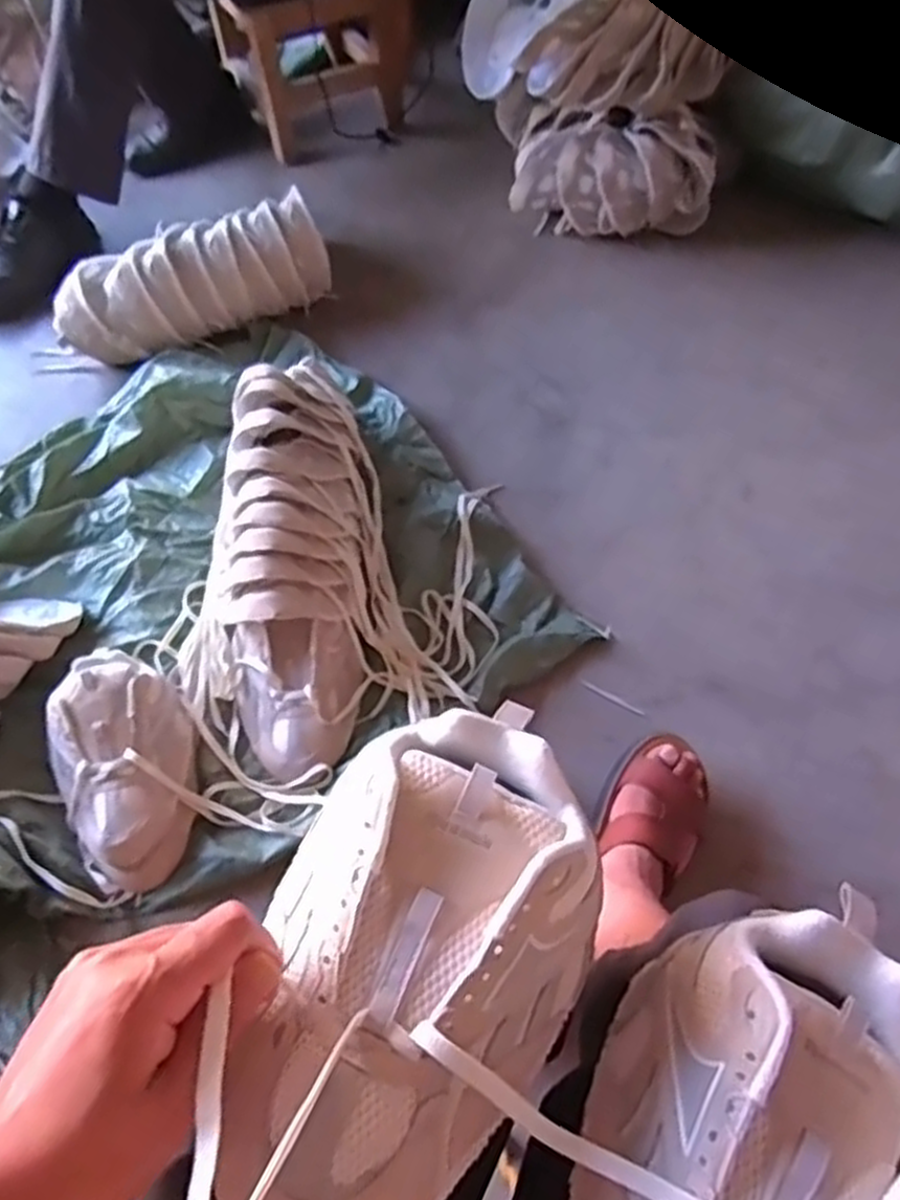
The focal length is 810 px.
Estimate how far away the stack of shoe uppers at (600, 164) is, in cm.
137.0
